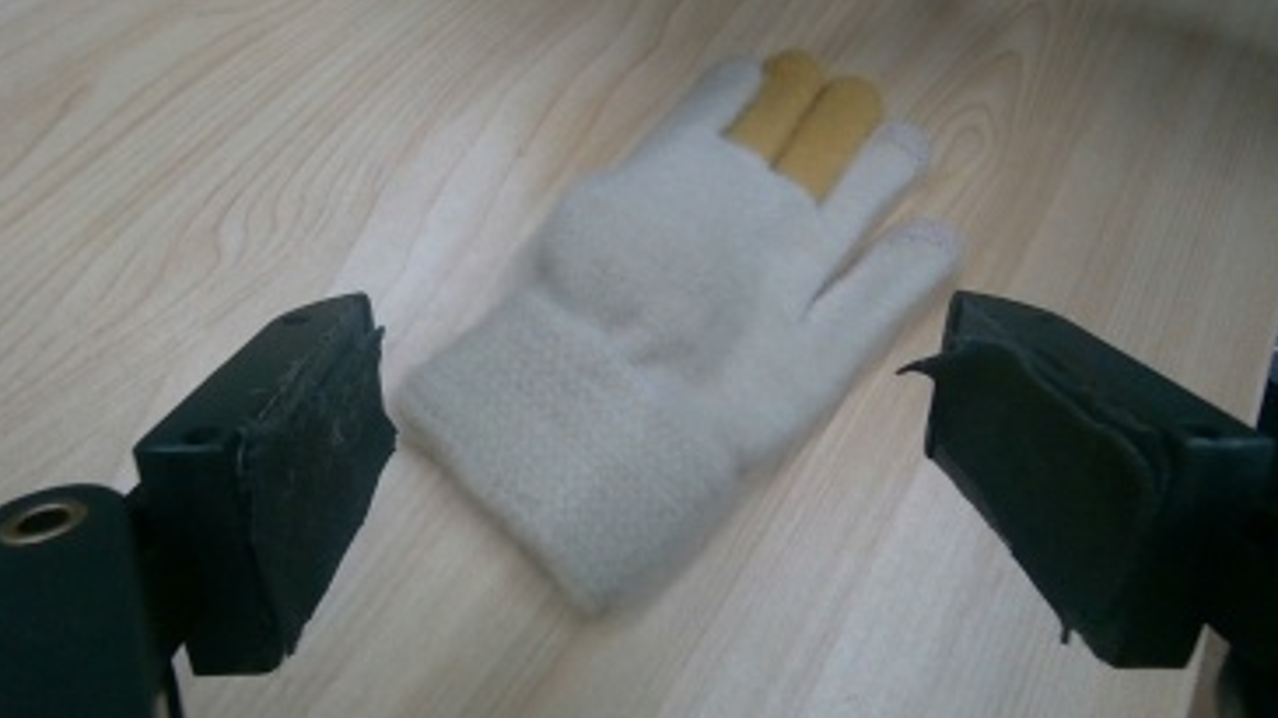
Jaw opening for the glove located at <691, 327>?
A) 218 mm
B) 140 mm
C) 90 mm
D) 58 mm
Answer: C) 90 mm
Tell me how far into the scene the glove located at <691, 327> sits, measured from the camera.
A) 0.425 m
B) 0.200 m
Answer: B) 0.200 m
